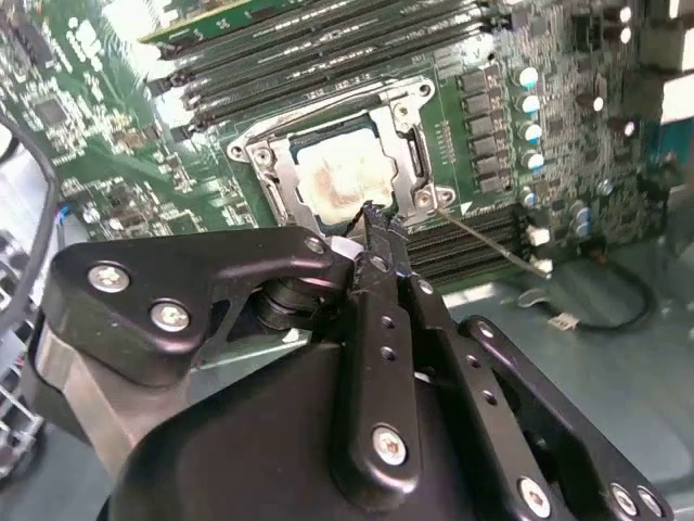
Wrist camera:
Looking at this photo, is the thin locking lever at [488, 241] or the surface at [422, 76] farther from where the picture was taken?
the thin locking lever at [488, 241]
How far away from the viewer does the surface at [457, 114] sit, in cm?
about 20.4 centimetres
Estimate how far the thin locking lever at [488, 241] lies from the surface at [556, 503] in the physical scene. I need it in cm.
about 18.5 centimetres
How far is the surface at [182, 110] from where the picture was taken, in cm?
about 19.7 centimetres
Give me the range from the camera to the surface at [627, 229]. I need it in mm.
about 239 millimetres
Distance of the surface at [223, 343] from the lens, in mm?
about 98 millimetres
